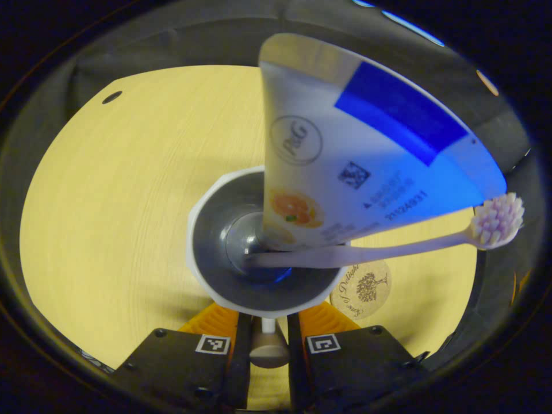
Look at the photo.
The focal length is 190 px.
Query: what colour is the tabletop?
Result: The tabletop is a pale yellow wood colour.
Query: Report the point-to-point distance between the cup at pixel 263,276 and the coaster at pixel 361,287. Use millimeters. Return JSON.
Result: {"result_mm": 161}
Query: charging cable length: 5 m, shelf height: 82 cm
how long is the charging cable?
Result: The charging cable is 5 m long.
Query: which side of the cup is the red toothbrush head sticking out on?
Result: Right side, but it's pale pinkish-white, not red.
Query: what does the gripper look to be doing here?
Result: It seems to be handling a cup that holds a toothbrush and a tube.
